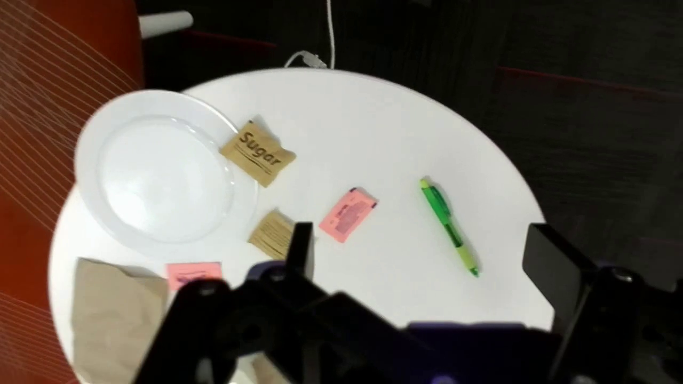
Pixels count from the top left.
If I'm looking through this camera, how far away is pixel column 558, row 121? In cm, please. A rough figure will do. Approximately 115 centimeters.
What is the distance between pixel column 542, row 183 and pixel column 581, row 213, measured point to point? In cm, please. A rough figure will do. Roughly 18 centimeters.
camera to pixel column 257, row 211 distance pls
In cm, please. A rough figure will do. I'd say 43 centimeters.
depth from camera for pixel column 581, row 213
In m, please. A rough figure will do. Depth: 1.25 meters.
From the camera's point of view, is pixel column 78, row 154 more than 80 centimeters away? no
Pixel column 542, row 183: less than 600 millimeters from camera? no
